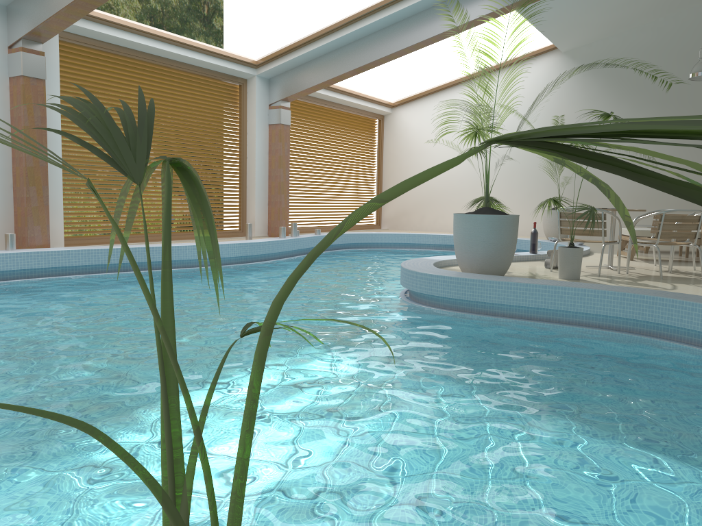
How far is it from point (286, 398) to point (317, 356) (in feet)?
2.82

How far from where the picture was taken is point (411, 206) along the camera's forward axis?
52.0 feet

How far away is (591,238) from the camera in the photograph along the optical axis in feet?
44.4

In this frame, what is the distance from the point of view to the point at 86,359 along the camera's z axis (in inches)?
147

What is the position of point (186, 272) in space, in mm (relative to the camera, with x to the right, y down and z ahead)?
(-2216, 125, 8205)

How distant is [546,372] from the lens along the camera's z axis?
12.1 feet

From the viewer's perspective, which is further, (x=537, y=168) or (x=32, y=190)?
(x=537, y=168)

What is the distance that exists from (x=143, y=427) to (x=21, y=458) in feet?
1.61

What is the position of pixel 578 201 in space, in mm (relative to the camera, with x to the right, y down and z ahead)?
(5106, -1390, 13617)

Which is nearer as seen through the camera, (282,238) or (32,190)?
(32,190)

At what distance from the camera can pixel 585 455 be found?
2.48 metres

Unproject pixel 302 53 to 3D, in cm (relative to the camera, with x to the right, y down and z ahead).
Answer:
(-86, -375, 1084)

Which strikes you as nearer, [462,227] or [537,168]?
[462,227]

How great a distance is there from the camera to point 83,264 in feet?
25.0

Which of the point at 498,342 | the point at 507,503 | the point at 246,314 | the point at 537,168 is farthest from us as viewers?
the point at 537,168

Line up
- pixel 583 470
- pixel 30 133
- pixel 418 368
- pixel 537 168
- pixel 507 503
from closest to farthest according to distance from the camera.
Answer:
pixel 507 503, pixel 583 470, pixel 418 368, pixel 30 133, pixel 537 168

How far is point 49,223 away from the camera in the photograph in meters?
7.89

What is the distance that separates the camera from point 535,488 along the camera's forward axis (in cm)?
218

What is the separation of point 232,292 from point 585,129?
6.42m

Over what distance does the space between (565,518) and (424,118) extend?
1429cm

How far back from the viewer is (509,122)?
14.3 m

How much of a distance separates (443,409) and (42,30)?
7002 millimetres

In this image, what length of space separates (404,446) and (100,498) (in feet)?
3.84
